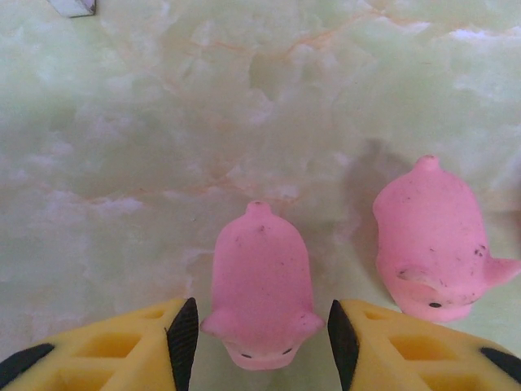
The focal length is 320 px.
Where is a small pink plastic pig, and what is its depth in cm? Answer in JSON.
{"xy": [436, 266], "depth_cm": 8.7}
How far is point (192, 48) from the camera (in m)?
0.127
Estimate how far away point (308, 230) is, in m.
0.114
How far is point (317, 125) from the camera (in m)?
0.121
